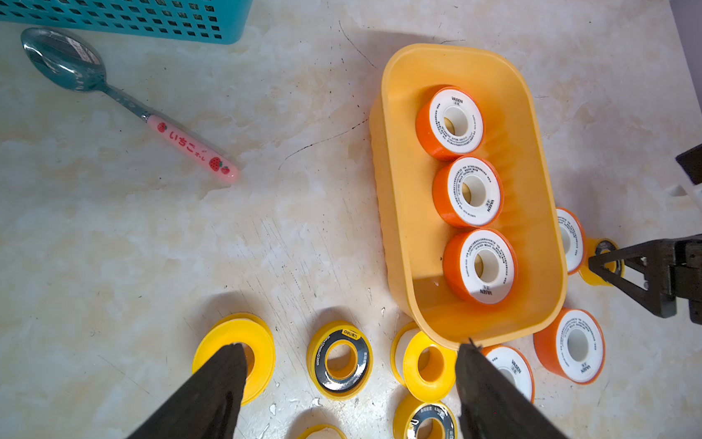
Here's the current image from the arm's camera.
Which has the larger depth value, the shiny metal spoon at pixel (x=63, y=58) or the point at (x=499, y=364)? point at (x=499, y=364)
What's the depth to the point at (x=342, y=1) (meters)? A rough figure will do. 0.29
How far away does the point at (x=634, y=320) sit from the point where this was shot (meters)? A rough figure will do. 0.37
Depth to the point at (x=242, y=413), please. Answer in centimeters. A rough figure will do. 23
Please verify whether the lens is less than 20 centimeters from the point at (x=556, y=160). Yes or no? No
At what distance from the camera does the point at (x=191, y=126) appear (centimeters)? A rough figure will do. 23
